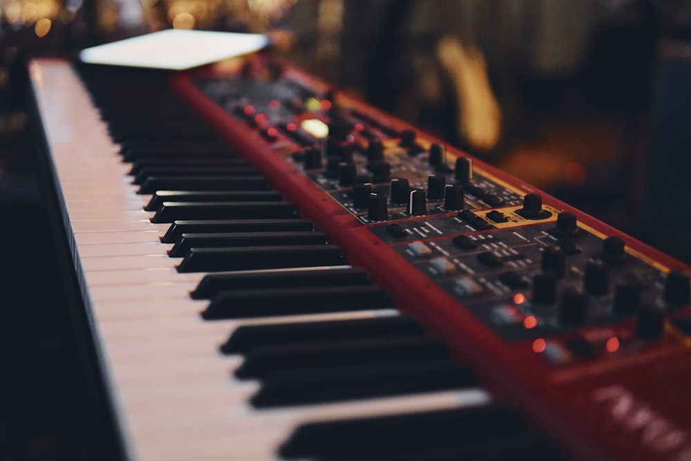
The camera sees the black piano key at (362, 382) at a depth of 17 inches.
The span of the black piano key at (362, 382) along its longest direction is 3 inches.
